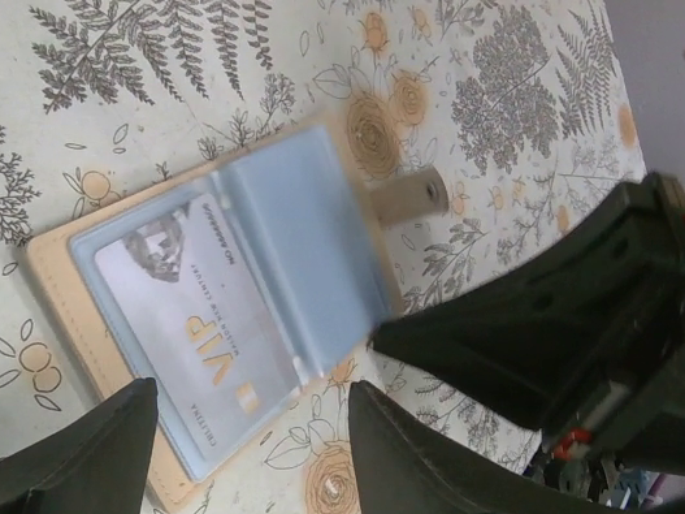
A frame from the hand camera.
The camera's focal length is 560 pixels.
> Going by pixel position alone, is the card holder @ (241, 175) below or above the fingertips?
above
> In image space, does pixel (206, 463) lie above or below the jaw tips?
below
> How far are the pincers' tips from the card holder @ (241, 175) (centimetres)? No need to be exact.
10
